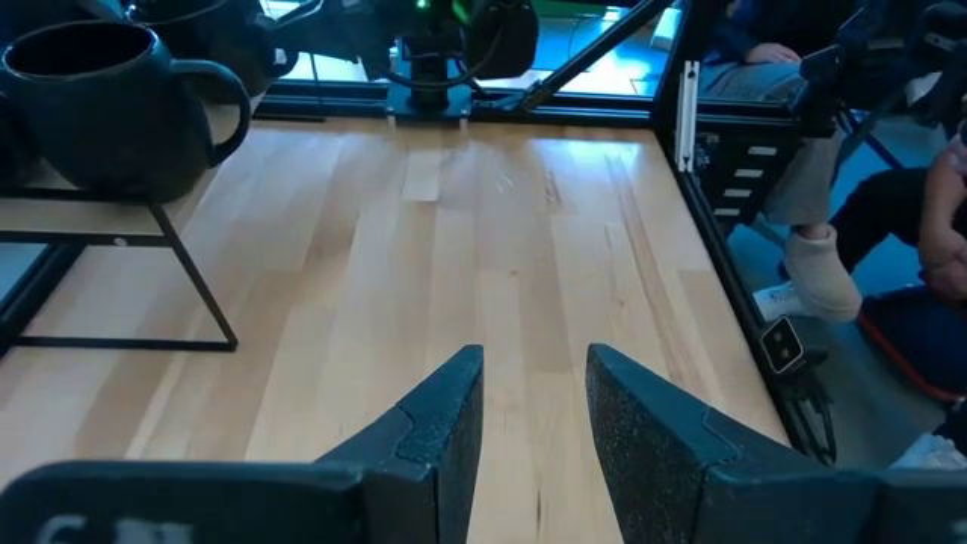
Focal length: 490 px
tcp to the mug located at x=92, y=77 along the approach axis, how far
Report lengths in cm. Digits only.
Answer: 21.7
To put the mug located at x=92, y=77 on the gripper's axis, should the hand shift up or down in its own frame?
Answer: up
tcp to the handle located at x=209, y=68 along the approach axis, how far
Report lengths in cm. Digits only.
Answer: 27.6
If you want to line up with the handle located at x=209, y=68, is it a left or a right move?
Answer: left
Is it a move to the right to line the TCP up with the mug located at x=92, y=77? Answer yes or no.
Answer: No.
